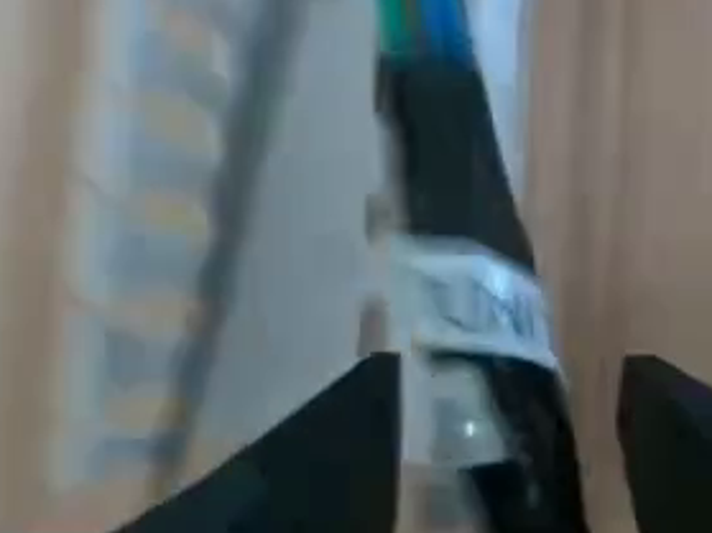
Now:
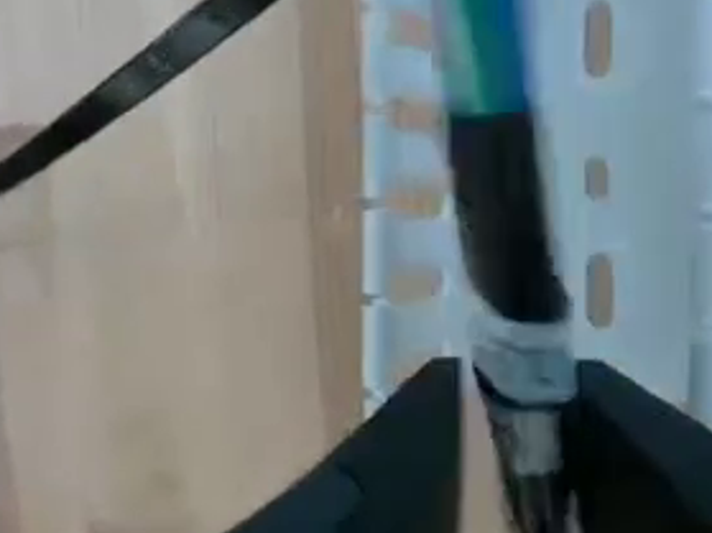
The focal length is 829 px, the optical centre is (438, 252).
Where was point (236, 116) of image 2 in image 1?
out of view
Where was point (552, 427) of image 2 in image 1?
moved
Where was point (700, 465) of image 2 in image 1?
on the gripper
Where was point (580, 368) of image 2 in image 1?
on the gripper
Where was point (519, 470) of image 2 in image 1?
on the gripper
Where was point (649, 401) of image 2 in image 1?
on the gripper
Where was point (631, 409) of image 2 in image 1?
on the gripper
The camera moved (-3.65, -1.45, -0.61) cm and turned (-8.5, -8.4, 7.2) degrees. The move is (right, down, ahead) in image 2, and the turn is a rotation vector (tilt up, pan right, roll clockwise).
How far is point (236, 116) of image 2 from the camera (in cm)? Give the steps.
Same point in image 1: out of view, so can't triangulate
Depth by eye: about 18.9 cm
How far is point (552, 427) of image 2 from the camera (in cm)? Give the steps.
Same point in image 1: it moved, so can't triangulate
Depth by eye: about 9.3 cm
